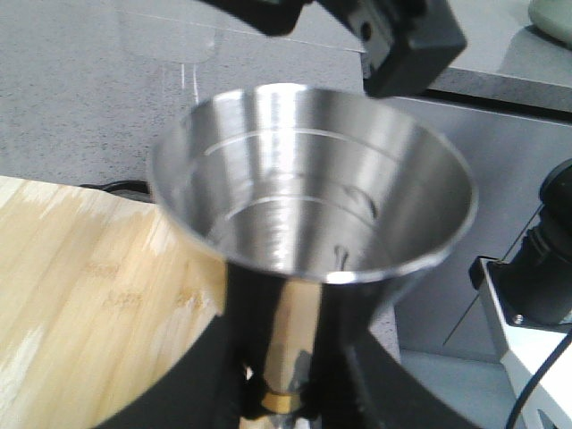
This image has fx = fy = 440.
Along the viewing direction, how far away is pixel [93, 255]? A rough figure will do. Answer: Roughly 28 cm.
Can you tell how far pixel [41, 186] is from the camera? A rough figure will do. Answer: Looks like 32 cm.
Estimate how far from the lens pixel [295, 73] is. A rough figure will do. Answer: Close to 58 cm.
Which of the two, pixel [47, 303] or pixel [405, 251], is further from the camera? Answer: Pixel [47, 303] is further.
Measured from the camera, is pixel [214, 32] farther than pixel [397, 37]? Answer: Yes.
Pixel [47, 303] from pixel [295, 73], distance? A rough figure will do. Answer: Around 42 cm.
